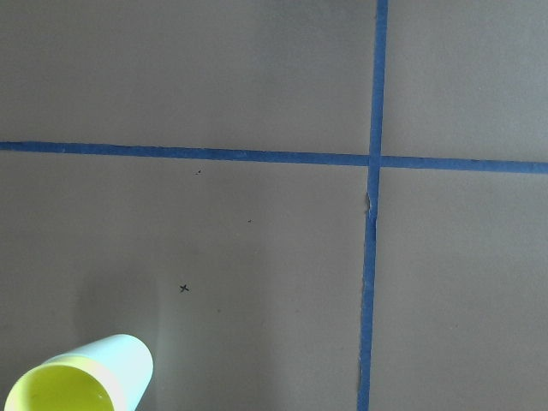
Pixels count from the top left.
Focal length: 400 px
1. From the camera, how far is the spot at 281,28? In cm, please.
About 36 cm from the camera.
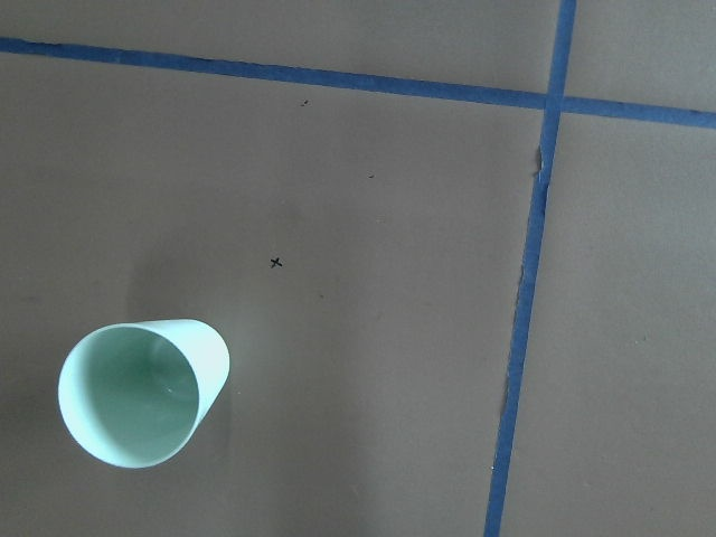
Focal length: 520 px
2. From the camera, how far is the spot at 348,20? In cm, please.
About 33 cm from the camera.
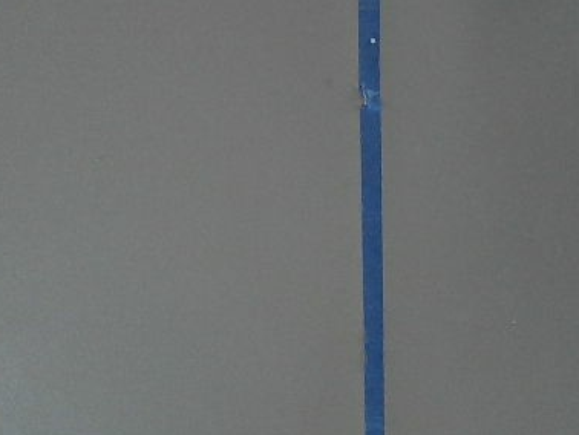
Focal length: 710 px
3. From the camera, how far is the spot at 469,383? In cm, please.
About 37 cm from the camera.
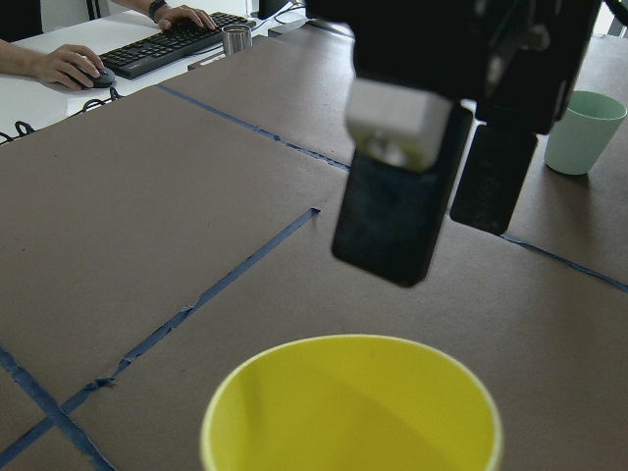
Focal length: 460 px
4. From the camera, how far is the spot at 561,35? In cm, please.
About 15 cm from the camera.
